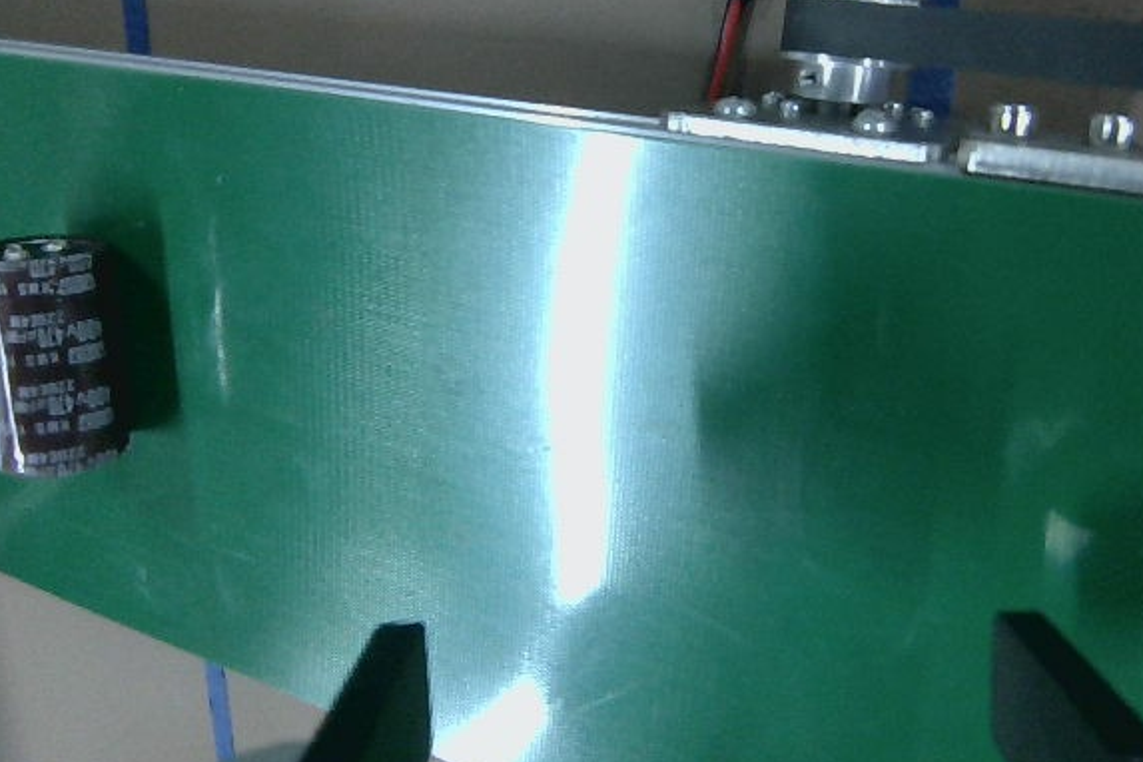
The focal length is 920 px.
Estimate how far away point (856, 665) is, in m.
0.17
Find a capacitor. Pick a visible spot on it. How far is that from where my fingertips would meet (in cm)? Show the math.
Where the fingertips would meet: at (704, 635), depth ≈ 16.0 cm
Capacitor: at (56, 389), depth ≈ 21.2 cm
Ahead = object depth - fingertip depth = 21.2 - 16.0 = 5.2 cm
Right of the fingertips ≈ -14.6 cm
Down from the fingertips ≈ -3.7 cm
Distance = √(ahead² + right² + down²) = √(5.2² + (-14.6)² + (-3.7)²) = 15.9 cm
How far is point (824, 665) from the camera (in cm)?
17.5
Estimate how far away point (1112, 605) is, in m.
0.15
